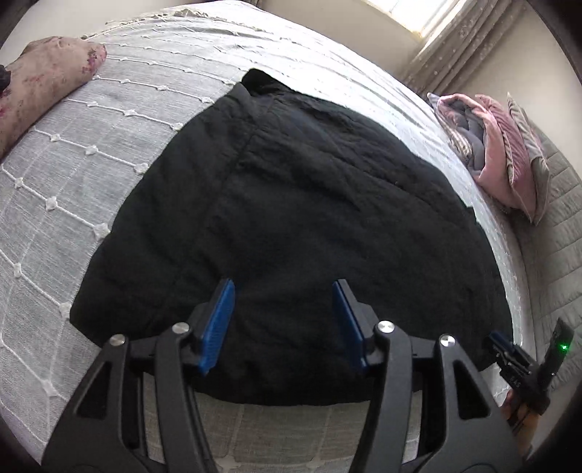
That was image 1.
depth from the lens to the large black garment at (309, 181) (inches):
7.5
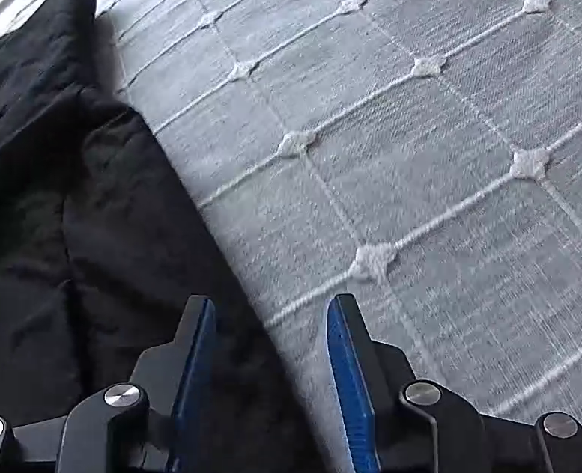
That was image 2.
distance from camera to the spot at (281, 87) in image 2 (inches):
10.6
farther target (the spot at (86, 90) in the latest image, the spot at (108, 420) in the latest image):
spot at (86, 90) in the latest image
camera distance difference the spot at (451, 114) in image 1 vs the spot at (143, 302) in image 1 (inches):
26.7
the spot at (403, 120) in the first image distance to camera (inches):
20.7
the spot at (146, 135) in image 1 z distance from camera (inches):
7.1
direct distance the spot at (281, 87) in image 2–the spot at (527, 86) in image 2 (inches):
5.7
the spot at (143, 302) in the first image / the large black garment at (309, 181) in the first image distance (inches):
6.2
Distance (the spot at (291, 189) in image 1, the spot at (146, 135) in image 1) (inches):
6.2
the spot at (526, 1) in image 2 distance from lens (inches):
8.7
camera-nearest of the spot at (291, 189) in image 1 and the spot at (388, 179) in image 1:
spot at (291, 189) in image 1
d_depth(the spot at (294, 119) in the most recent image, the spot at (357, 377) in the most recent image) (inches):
6.6
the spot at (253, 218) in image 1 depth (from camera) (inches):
6.1
